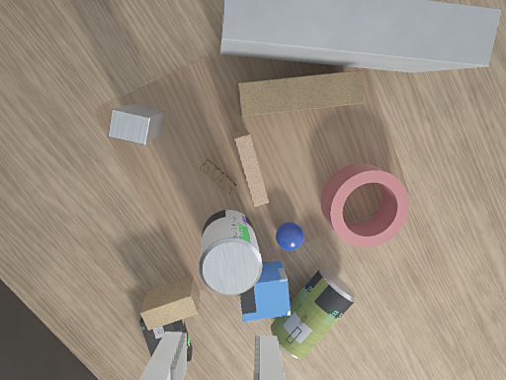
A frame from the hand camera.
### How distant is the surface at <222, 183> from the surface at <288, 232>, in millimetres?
111

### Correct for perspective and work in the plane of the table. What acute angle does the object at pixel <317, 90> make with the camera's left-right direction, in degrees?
6

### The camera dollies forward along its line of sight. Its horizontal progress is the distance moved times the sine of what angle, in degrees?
16

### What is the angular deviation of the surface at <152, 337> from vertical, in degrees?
90

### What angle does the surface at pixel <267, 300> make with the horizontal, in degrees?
0

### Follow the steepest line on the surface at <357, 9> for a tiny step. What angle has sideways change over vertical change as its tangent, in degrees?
90

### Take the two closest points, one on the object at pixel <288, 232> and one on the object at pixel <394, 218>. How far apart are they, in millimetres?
38

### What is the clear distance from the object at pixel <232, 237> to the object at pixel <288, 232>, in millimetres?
29

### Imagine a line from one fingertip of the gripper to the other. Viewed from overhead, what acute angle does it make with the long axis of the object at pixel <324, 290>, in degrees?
53

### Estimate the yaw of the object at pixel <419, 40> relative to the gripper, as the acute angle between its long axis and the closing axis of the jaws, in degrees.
3

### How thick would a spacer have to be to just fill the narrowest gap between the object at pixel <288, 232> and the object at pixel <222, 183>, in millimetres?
84

